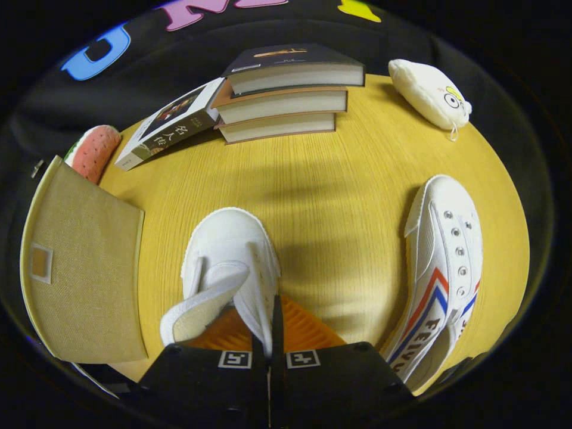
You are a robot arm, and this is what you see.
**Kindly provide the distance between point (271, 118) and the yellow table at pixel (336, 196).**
0.149 m.

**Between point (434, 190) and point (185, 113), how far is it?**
0.343 m.

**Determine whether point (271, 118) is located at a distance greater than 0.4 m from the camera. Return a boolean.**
False

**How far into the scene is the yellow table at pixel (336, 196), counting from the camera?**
0.213 m.

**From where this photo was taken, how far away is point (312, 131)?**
0.264 m.

